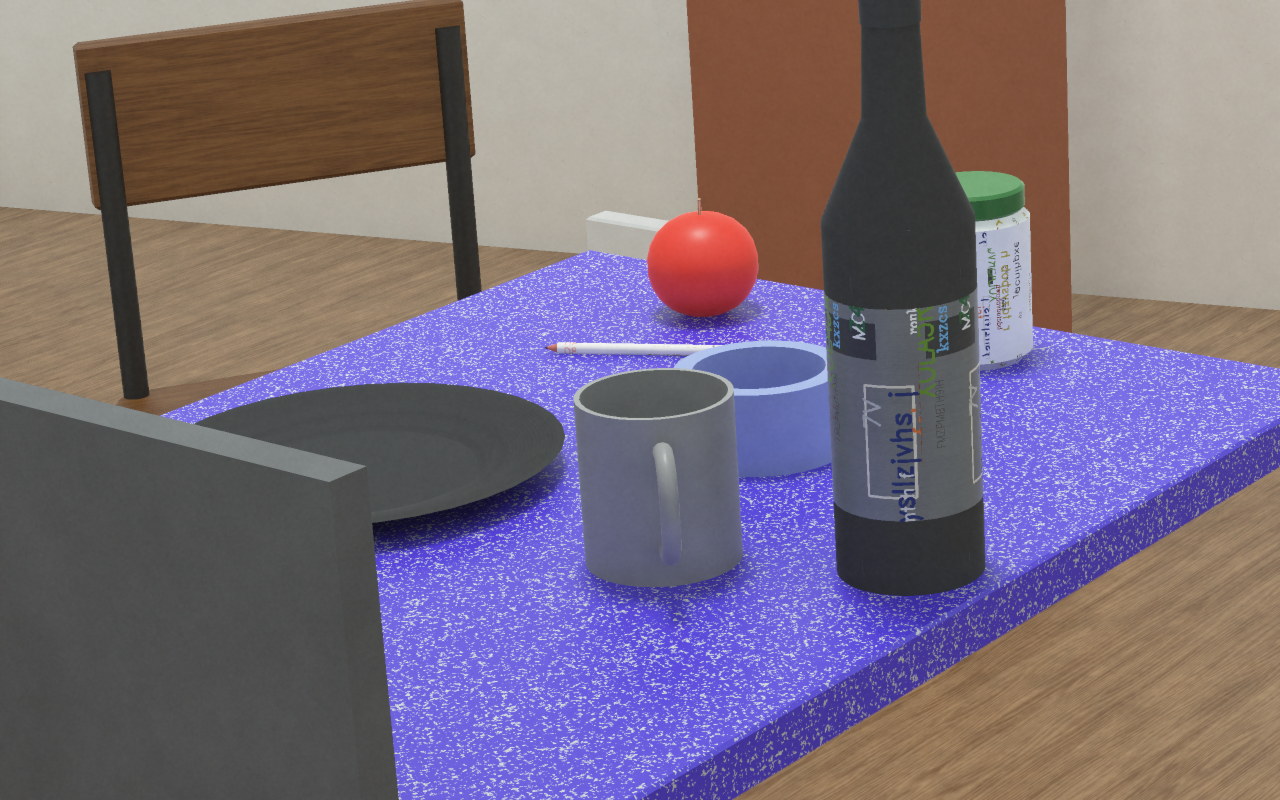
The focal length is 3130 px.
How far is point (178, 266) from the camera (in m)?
5.584
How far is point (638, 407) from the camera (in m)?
1.652
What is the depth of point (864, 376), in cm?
153.8
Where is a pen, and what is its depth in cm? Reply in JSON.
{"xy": [627, 349], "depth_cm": 196.5}
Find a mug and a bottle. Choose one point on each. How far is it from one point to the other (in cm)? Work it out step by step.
Mug: at (658, 476), depth: about 155.2 cm
Bottle: at (902, 335), depth: about 152.4 cm
Gap across the image: about 13.7 cm
Depth gap = 155.2 - 152.4 = 2.8 cm
Total distance = sqrt(gap across the image^2 + depth gap^2) = sqrt(13.7^2 + 2.8^2) = 14.0 cm
